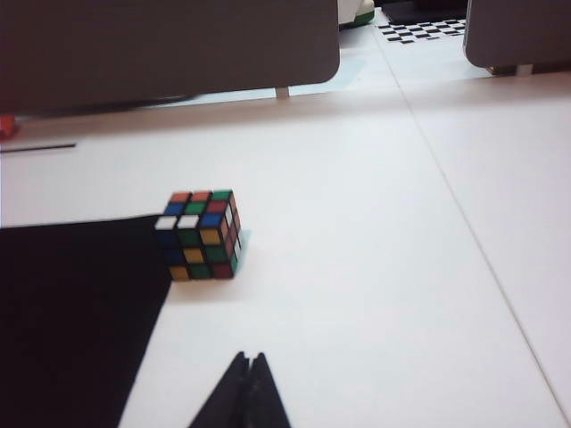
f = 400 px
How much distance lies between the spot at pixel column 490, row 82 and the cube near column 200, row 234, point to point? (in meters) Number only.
0.577
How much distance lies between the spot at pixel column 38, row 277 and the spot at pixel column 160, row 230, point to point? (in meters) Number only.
0.148
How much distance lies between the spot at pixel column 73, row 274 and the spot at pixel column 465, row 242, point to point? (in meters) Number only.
0.361
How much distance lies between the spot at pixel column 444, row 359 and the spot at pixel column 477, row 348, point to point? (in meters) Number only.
0.025
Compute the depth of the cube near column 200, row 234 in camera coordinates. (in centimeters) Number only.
33.1
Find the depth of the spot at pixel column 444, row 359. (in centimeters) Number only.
27.3
